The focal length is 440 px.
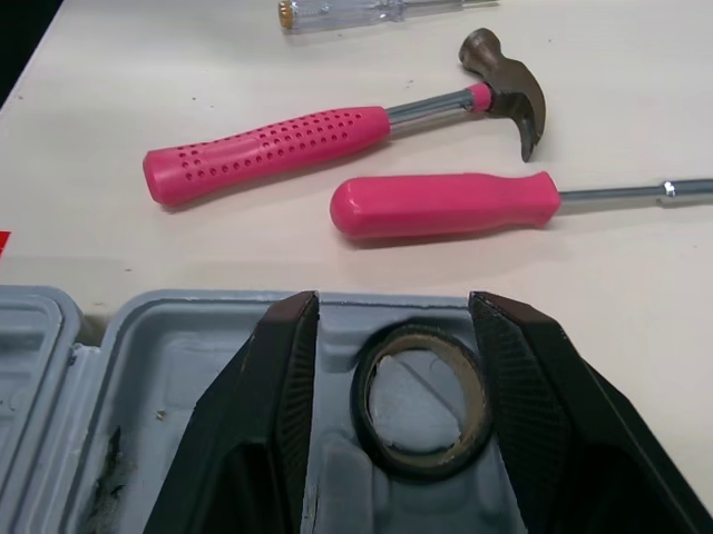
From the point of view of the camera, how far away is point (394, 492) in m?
0.12

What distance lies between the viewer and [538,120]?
19.4 cm

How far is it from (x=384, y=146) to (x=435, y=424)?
4.80 inches

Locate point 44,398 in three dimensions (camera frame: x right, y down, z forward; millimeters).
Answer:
(-83, 34, 115)

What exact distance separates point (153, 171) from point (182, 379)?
0.08 metres

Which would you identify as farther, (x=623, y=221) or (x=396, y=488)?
(x=623, y=221)

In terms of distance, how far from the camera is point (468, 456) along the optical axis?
0.394ft

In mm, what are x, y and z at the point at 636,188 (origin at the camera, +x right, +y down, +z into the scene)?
(120, -35, 185)

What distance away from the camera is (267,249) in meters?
0.17

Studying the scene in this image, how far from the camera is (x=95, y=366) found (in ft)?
0.39

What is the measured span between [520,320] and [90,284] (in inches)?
5.75

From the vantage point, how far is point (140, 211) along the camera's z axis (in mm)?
173

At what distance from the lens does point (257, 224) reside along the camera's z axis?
0.567 ft

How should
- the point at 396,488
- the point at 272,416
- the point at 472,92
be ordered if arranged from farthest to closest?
the point at 472,92, the point at 396,488, the point at 272,416

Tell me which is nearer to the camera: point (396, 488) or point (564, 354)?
point (564, 354)

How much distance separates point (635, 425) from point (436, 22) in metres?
0.25

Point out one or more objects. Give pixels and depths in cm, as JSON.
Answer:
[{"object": "dark tape roll", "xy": [419, 463], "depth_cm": 12.1}]

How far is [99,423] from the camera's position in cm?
11.5
